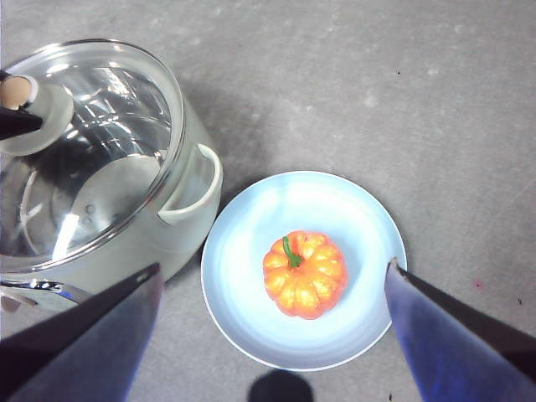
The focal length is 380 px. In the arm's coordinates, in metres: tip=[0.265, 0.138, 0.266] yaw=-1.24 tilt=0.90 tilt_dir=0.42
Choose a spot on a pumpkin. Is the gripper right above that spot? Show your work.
Pumpkin: at (304, 274)
Spot straight below the gripper: (302, 361)
Error right in the image ≈ 0.006 m
Error up in the image ≈ 0.064 m
Image right, in the arm's axes = (cos(yaw), sin(yaw)) = (cos(-1.24), sin(-1.24)) = (0.325, -0.946)
Image up, in the arm's axes = (-sin(yaw), cos(yaw)) = (0.946, 0.325)
Move = error right × image right + error up × image up = 0.006 × (0.325, -0.946) + 0.064 × (0.946, 0.325) = (0.062, 0.015) m
New position = tip + move = (0.265, 0.138) + (0.062, 0.015) = (0.327, 0.153) m
Distance to move = √(0.062² + 0.015²) = 0.064 m
Lined up (within 0.02 m)? 0.064 ≥ 0.02, so no
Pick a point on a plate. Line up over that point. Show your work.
Plate: at (353, 219)
Spot straight below the gripper: (302, 361)
Error right in the image ≈ 0.058 m
Error up in the image ≈ 0.139 m
Image right, in the arm's axes = (cos(yaw), sin(yaw)) = (cos(-1.24), sin(-1.24)) = (0.325, -0.946)
Image up, in the arm's axes = (-sin(yaw), cos(yaw)) = (0.946, 0.325)
Move = error right × image right + error up × image up = 0.058 × (0.325, -0.946) + 0.139 × (0.946, 0.325) = (0.150, -0.010) m
New position = tip + move = (0.265, 0.138) + (0.150, -0.010) = (0.415, 0.128) m
Distance to move = √(0.150² + (-0.010)²) = 0.150 m
Already lined up (within 0.02 m)? 0.150 ≥ 0.02, so no
